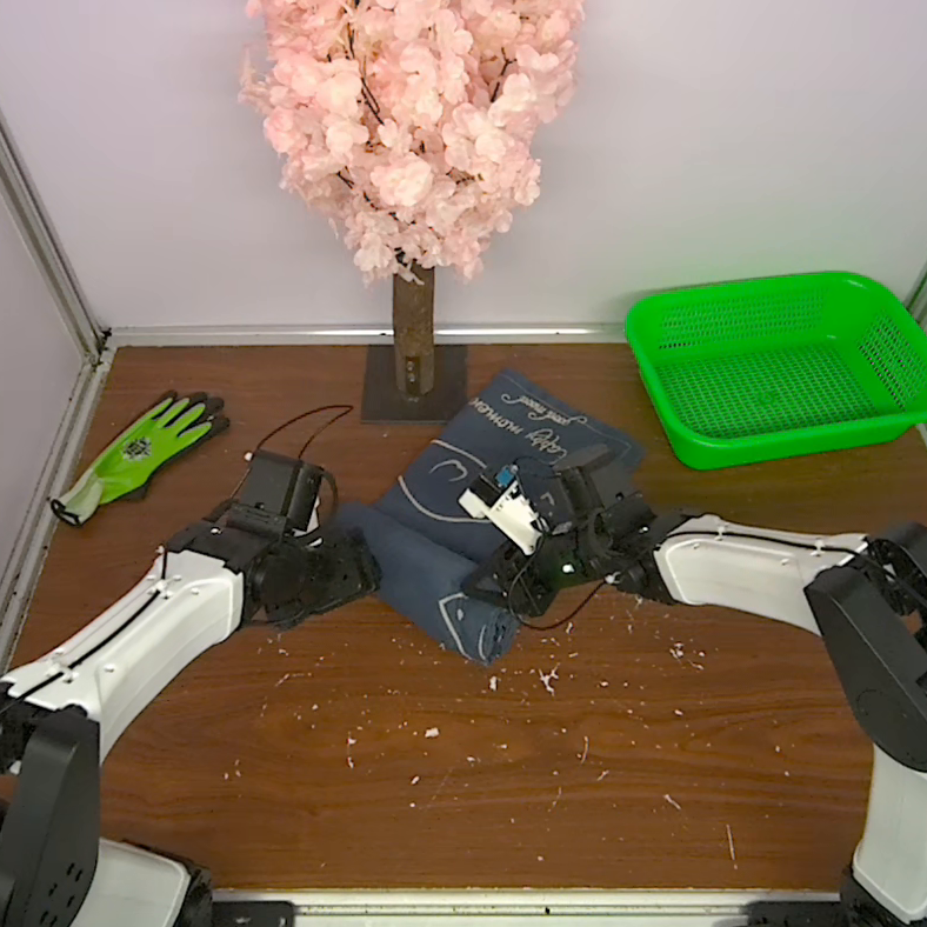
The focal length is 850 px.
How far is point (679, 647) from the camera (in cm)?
93.1
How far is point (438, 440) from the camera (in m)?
1.10
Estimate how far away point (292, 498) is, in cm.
72.3
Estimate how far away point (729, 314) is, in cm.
117.2
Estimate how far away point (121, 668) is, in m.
0.50
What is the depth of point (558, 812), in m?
0.82
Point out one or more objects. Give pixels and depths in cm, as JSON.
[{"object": "green plastic basket", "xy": [794, 366], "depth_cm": 118.9}, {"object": "green black work glove", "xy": [182, 420], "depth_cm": 111.5}]
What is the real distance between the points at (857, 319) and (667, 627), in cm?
53.5
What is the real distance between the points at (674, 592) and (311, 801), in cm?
41.7
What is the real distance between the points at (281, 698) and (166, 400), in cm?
44.5
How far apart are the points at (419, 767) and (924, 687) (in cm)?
50.7
